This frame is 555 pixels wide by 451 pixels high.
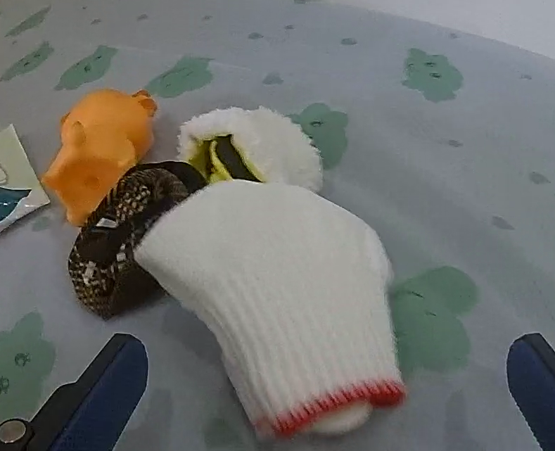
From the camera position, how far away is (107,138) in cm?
19.8

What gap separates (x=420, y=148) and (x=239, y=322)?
171 mm

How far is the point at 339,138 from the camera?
249 mm

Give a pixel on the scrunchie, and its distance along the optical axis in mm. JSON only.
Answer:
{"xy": [119, 255], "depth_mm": 169}

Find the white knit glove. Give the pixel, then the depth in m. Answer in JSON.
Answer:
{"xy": [288, 297], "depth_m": 0.128}

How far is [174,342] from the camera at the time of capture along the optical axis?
17.0cm

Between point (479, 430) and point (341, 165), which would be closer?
point (479, 430)

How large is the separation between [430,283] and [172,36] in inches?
11.92

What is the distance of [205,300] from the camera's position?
0.411ft

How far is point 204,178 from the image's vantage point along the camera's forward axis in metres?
0.191

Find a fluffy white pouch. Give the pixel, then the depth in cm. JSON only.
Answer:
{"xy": [259, 143], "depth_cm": 18.4}

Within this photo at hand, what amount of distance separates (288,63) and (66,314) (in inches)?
9.12

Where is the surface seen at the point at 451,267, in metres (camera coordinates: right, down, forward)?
(0.080, 0.020, 0.188)

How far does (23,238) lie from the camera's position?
0.209 metres

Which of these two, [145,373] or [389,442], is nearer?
[145,373]

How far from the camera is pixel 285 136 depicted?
0.198 m

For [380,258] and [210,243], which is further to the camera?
[380,258]

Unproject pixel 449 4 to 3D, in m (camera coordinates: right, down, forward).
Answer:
(0.145, -0.192, 0.318)

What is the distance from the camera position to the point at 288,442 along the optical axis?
14.2cm

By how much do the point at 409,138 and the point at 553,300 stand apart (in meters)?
0.128
